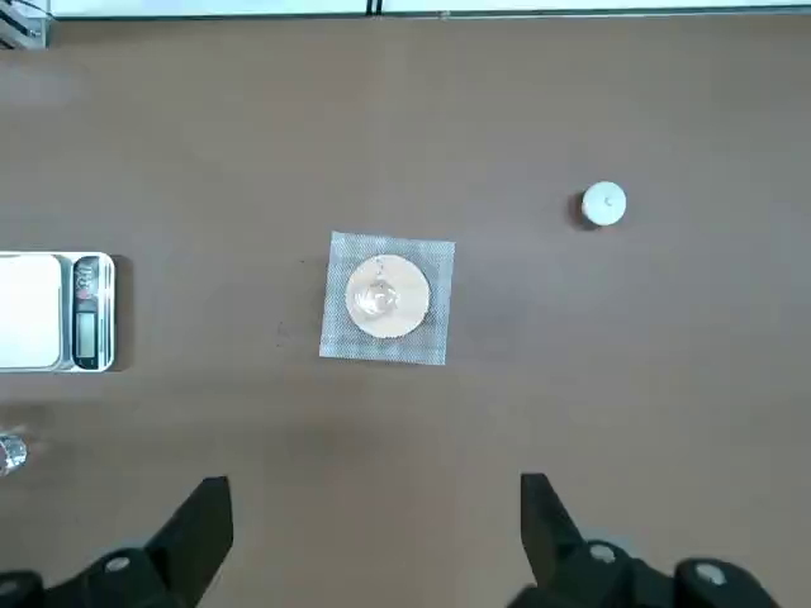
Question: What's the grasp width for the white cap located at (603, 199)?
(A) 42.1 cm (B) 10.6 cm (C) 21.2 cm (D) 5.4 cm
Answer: D

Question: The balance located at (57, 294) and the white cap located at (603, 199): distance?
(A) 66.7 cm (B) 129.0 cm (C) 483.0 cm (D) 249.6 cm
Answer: A

